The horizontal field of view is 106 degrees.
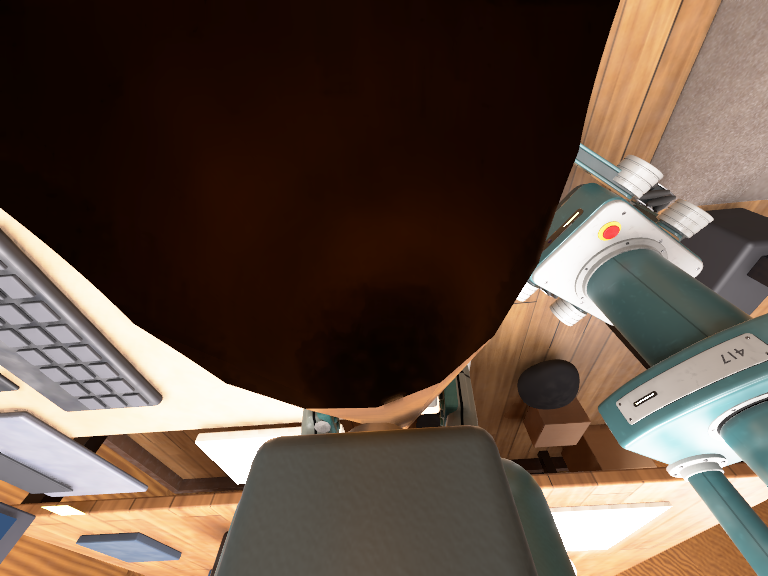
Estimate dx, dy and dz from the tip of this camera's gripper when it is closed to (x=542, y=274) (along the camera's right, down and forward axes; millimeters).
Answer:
(400, -43, 613)

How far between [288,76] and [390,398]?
10.18 inches

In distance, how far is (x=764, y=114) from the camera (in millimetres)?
926

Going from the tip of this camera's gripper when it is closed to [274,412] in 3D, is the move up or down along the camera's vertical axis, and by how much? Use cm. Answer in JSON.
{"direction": "down", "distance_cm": 23.9}

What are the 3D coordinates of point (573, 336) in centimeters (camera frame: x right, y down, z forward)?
(100.9, 25.8, 154.5)

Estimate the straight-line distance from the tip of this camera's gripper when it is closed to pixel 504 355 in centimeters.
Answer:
169.4

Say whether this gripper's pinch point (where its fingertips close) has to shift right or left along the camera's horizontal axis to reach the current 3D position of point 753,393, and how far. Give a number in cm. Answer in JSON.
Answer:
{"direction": "right", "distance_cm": 50.2}

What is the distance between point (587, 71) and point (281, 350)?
42mm

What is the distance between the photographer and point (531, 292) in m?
0.843

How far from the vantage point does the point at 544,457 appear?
2.314 meters

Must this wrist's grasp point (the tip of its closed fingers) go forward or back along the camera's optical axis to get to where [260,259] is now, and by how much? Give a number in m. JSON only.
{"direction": "back", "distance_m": 0.083}

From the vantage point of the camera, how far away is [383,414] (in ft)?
0.082

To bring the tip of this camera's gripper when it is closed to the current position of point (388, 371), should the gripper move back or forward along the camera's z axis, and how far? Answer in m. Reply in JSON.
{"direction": "forward", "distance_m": 0.031}

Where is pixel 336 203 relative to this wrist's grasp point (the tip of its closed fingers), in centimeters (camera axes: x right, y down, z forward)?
(-0.7, -2.1, -8.0)

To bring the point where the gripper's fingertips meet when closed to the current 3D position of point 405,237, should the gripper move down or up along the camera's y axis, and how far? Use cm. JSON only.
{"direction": "up", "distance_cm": 1.7}

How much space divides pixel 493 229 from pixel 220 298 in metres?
0.028

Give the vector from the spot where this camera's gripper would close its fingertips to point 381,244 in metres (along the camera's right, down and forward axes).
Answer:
(-0.001, -0.016, -0.070)

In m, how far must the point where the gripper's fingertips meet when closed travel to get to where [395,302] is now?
0.049

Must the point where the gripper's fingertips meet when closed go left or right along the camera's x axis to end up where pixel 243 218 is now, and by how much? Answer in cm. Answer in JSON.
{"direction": "left", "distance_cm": 1.6}

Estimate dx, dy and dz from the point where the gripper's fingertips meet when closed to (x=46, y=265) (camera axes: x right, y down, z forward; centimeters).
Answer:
(-42.3, -3.7, 24.3)
